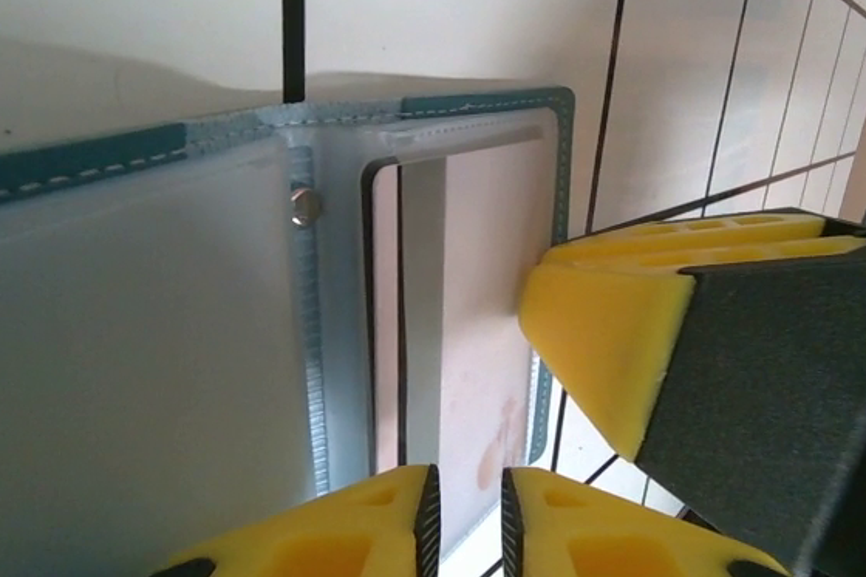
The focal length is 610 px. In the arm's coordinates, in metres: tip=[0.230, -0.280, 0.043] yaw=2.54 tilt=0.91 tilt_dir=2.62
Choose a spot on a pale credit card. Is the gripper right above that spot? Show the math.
Pale credit card: pixel (473, 283)
Going straight down, the gripper lands at: (371, 437)
Offset right in the picture ≈ 0.031 m
Offset up in the picture ≈ 0.018 m
Picture right, in the arm's axes = (cos(yaw), sin(yaw)) = (cos(2.54), sin(2.54)) = (-0.824, 0.566)
Picture up, in the arm's axes = (-sin(yaw), cos(yaw)) = (-0.566, -0.824)
Move = offset right × picture right + offset up × picture up = 0.031 × (-0.824, 0.566) + 0.018 × (-0.566, -0.824) = (-0.036, 0.003) m
New position = tip + move = (0.230, -0.280) + (-0.036, 0.003) = (0.194, -0.277) m
Distance to move = √((-0.036)² + 0.003²) = 0.036 m
Lined up (within 0.02 m)? 0.036 ≥ 0.02, so no
